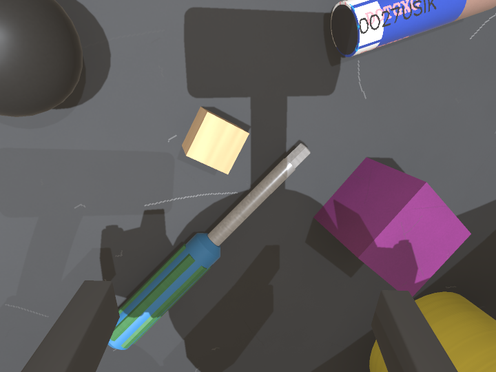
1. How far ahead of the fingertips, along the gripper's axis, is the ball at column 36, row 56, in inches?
1 in
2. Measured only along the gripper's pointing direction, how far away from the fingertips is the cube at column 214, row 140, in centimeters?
5 cm
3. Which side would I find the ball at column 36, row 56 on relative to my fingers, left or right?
Left
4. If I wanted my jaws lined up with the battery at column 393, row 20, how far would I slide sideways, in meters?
Right: 0.05 m
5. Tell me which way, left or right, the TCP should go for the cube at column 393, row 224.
Right
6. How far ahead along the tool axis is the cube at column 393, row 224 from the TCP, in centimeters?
4 cm
